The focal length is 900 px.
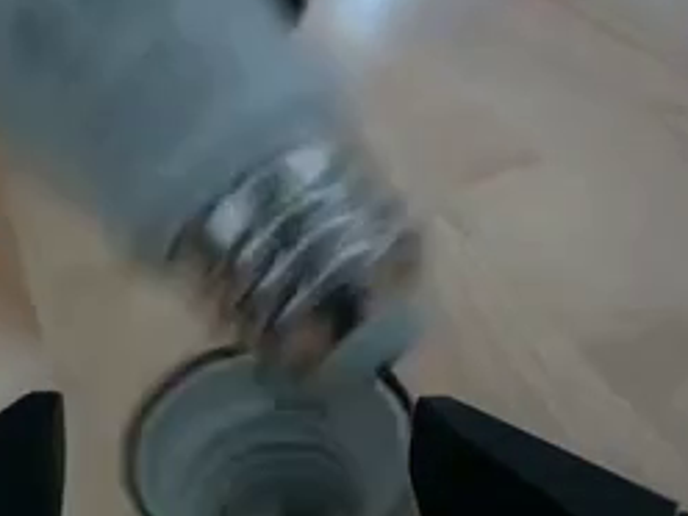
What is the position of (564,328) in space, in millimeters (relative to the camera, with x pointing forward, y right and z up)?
(252, 55, -19)

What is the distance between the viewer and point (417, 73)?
0.372m

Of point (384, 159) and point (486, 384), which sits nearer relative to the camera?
point (486, 384)

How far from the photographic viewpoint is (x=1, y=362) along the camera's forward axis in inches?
10.04

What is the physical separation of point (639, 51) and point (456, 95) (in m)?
0.069

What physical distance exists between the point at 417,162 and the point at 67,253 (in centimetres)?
12.3

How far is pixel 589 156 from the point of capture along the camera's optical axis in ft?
1.034

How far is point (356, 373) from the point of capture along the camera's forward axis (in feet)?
0.355

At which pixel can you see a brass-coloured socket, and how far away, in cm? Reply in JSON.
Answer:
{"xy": [278, 500], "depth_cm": 13.2}

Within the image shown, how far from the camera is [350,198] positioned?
10.6cm

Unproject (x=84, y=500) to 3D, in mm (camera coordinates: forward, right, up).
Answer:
(214, -63, -60)

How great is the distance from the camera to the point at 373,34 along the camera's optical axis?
1.326ft

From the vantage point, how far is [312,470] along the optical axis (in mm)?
131

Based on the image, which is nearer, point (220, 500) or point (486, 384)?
point (220, 500)

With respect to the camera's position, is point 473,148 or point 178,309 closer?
point 178,309

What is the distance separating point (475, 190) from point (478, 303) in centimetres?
5.6

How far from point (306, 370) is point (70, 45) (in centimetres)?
4.6

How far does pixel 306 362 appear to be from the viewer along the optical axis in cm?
10.4
